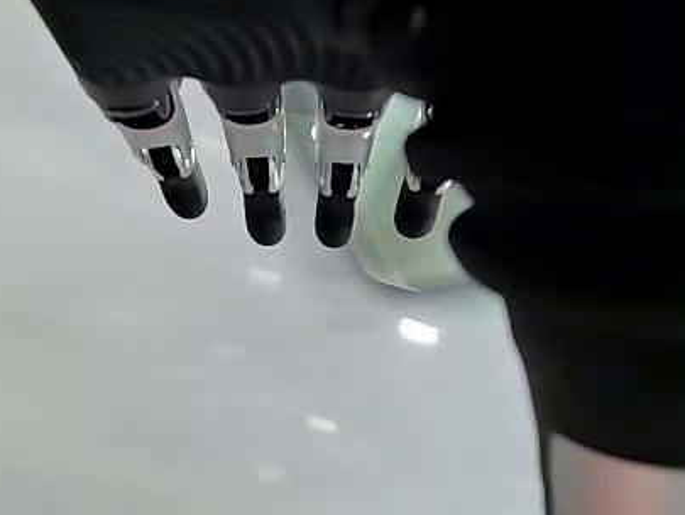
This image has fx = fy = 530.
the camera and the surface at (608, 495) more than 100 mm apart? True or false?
false
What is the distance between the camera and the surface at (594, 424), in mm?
approximately 70 mm
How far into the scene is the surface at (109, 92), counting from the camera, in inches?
approximately 3.5 in
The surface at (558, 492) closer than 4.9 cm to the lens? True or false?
false
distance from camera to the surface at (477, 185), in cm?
approximately 6.4 cm
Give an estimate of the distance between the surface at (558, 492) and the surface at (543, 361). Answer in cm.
approximately 2.8 cm
